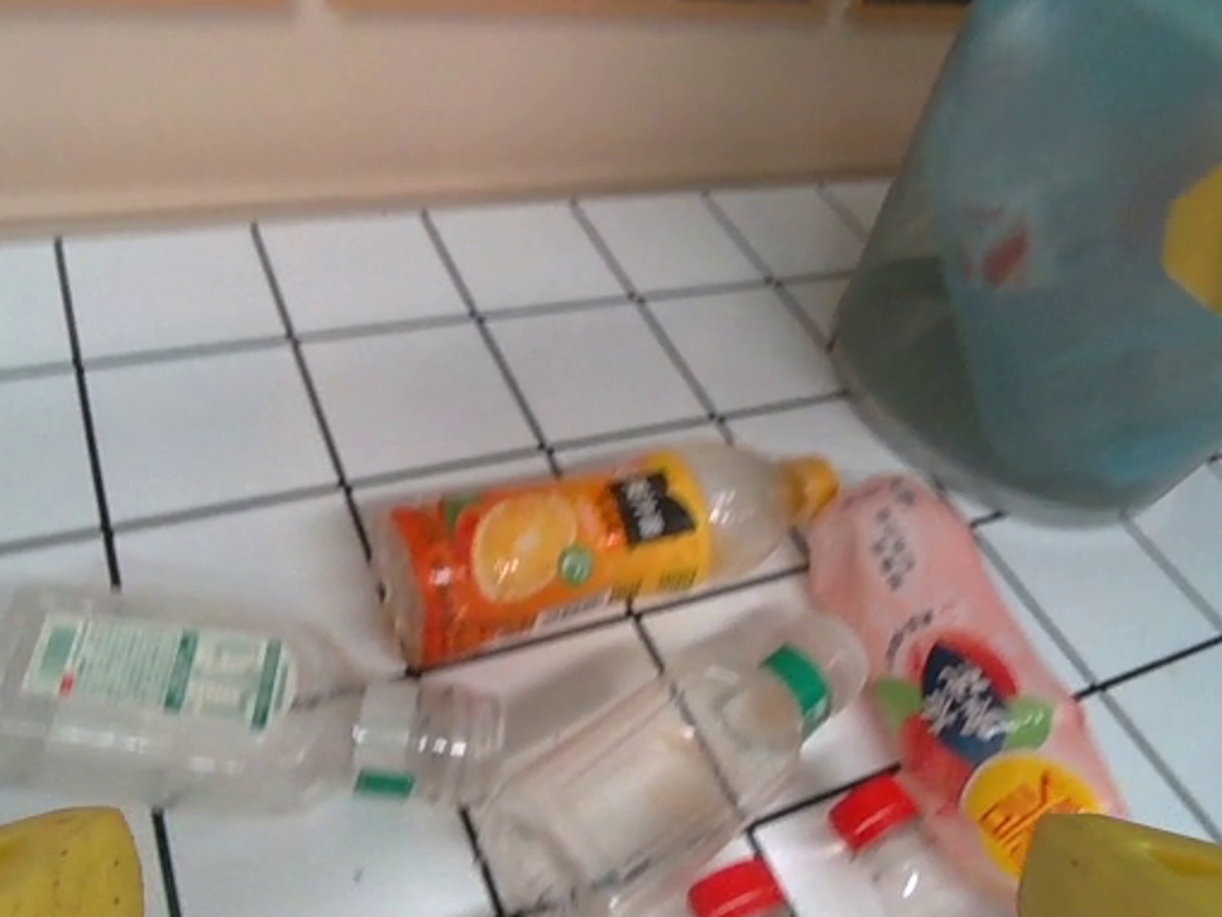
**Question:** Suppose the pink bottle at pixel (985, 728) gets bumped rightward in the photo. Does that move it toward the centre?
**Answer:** No.

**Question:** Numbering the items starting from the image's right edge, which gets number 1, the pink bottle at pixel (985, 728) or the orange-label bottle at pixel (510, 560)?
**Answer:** The pink bottle.

